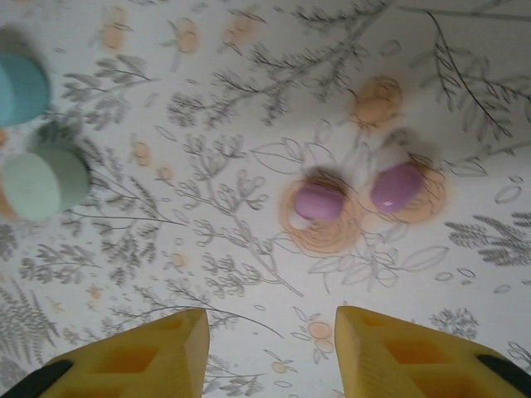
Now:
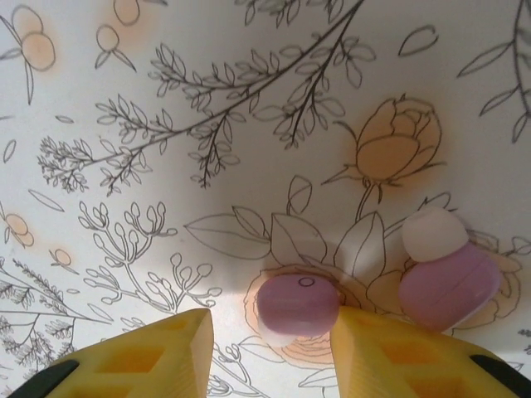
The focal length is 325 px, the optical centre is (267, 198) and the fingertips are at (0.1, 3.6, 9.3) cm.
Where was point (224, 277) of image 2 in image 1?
[271, 187]
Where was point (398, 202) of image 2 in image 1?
[378, 137]
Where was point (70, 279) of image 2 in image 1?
[166, 190]
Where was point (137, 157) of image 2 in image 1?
[230, 106]
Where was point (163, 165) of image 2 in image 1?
[246, 111]
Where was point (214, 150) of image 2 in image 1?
[277, 103]
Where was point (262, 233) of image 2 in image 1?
[299, 156]
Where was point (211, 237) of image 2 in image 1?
[267, 158]
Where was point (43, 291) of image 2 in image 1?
[144, 200]
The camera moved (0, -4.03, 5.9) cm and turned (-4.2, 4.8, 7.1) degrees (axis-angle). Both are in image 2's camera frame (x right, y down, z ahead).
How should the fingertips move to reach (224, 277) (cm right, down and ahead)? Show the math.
Match in image 1: (271, 187)
Lens distortion: small
With the camera's turn undone = (271, 187) rotated by (4.2, -4.8, -7.1) degrees = (241, 164)
Disparity in y = 164 - 277 = -113 px
Pixels from centre = 164 - 198 = -34 px
Depth = (focal length × move down - pixels from centre × move ahead) / disparity = (325 × (-4.03) - (-34) × 5.9) / (-113) = (-1309.75 - (-200.6)) / (-113) = -1109.15 / (-113) = 9.8 cm
Right of the camera = (x - centre x) × depth / focal length = (224 - 267) × 9.8 / 325 = -1.3 cm
Down from the camera = (y - centre y) × depth / focal length = (277 - 198) × 9.8 / 325 = 2.4 cm
Offset = (right, down, depth) - fingertips = (-1.3, 2.4, 9.8) - (0.1, 3.6, 9.3) = (-1.4, -1.2, 0.5) cm
Between the fingers? maybe
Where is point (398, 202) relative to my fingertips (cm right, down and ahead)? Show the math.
Match in image 1: (378, 137)
Lens distortion: small
With the camera's turn undone = (378, 137) rotated by (4.2, -4.8, -7.1) degrees = (340, 102)
Disparity in y = 102 - 202 = -100 px
Pixels from centre = 102 - 198 = -96 px
Depth = (focal length × move down - pixels from centre × move ahead) / disparity = (325 × (-4.03) - (-96) × 5.9) / (-100) = (-1309.75 - (-566.4)) / (-100) = -743.35 / (-100) = 7.4 cm
Right of the camera = (x - centre x) × depth / focal length = (398 - 267) × 7.4 / 325 = 3.0 cm
Down from the camera = (y - centre y) × depth / focal length = (202 - 198) × 7.4 / 325 = 0.1 cm
Offset = (right, down, depth) - fingertips = (3.0, 0.1, 7.4) - (0.1, 3.6, 9.3) = (2.9, -3.5, -1.9) cm
Between the fingers? no
